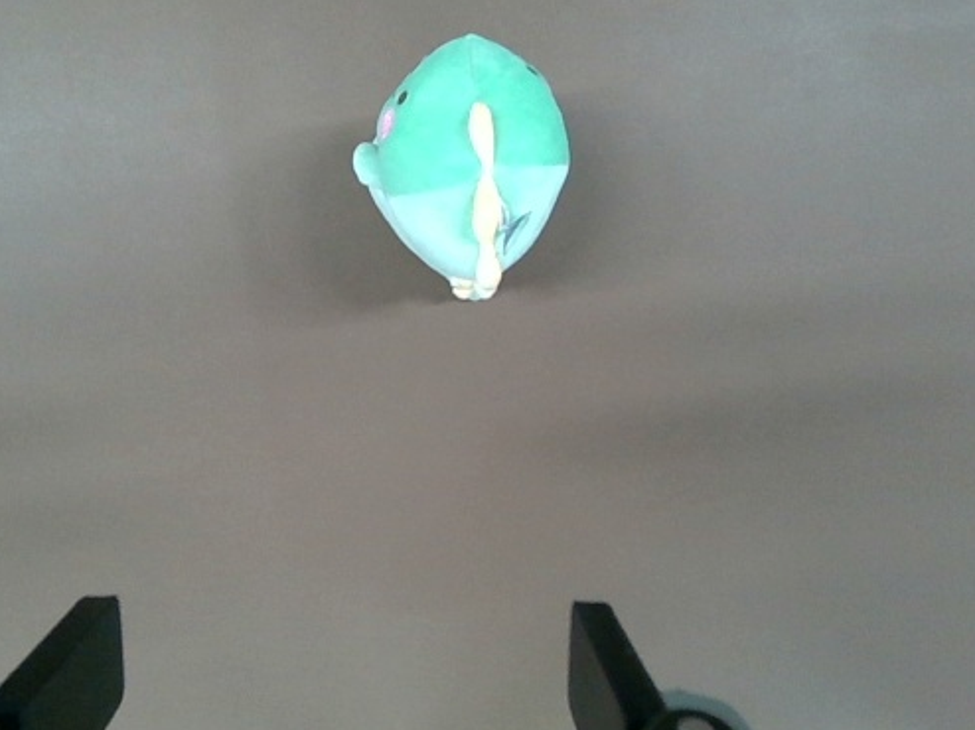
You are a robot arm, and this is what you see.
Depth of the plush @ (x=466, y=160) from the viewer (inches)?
14.9 in

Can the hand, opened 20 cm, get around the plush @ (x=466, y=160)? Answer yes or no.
yes

